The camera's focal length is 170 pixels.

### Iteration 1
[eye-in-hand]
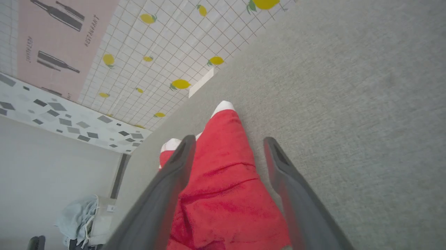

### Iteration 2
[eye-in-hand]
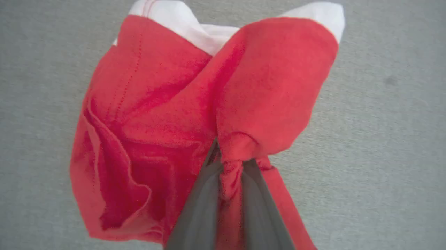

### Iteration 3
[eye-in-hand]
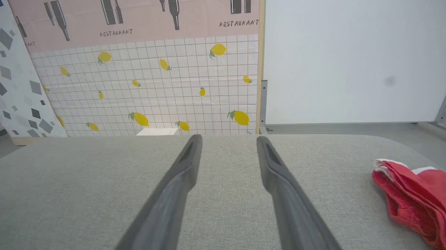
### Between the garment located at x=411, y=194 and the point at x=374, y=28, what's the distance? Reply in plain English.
Just about 102.8 centimeters.

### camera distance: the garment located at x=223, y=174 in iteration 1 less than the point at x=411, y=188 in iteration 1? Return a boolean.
false

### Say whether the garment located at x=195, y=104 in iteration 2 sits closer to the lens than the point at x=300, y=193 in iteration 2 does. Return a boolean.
true

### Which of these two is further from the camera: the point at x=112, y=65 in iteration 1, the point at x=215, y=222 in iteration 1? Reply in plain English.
The more distant is the point at x=112, y=65 in iteration 1.

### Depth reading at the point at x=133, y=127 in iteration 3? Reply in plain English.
Looks like 106.6 centimeters.

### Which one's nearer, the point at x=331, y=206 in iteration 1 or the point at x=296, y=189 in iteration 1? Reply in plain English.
The nearer one is the point at x=296, y=189 in iteration 1.

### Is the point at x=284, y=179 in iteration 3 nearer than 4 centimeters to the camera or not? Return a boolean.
false

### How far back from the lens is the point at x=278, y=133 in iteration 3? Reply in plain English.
It's 117.2 centimeters away.

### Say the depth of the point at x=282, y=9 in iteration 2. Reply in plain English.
Close to 17.5 centimeters.

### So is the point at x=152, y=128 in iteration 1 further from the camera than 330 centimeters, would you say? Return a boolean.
false

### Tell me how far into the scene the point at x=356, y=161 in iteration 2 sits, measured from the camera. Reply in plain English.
I'd estimate 16.6 centimeters.

